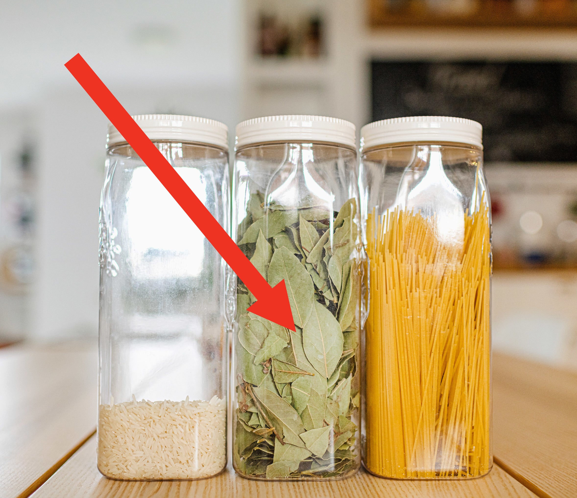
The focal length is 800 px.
the glass jar at x=161, y=308 len: 31.1 cm
the jar lid at x=422, y=131 len: 10.5 cm
the glass jar at x=161, y=308 width, estimated: 10.4 cm
